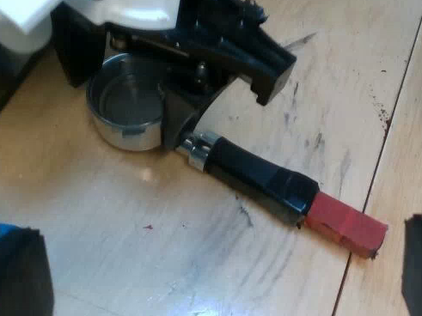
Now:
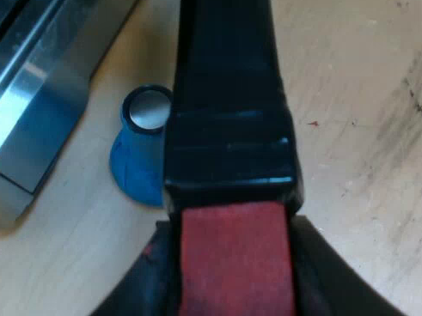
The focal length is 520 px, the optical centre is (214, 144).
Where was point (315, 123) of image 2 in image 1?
[150, 226]
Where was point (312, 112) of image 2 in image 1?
[148, 216]
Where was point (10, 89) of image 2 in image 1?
out of view
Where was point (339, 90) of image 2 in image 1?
[174, 195]
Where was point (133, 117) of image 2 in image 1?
out of view
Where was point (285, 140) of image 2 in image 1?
moved
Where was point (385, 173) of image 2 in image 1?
[209, 270]
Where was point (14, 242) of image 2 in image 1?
out of view
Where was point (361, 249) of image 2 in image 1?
out of view
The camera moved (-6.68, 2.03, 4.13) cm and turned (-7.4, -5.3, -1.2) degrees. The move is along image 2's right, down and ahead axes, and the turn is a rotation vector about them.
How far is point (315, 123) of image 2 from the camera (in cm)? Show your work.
Same point in image 1: (150, 226)
Lens distortion: small
Corrected for the turn = (150, 226) rotated by (7.4, 5.3, 1.2) degrees = (198, 157)
Parallax in x = 198 - 315 = -117 px
Pixels from centre = 198 - 214 = -16 px
Depth = (focal length * move right - pixels from centre * move ahead) / parallax = (520 * (-6.68) - (-16) * 4.13) / (-117) = (-3473.6 - (-66.08)) / (-117) = -3407.52 / (-117) = 29.1 cm
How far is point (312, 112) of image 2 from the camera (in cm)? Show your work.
Same point in image 1: (148, 216)
Lens distortion: small
Corrected for the turn = (148, 216) rotated by (7.4, 5.3, 1.2) degrees = (196, 147)
Parallax in x = 196 - 312 = -116 px
Pixels from centre = 196 - 214 = -18 px
Depth = (focal length * move right - pixels from centre * move ahead) / parallax = (520 * (-6.68) - (-18) * 4.13) / (-116) = (-3473.6 - (-74.34)) / (-116) = -3399.26 / (-116) = 29.3 cm
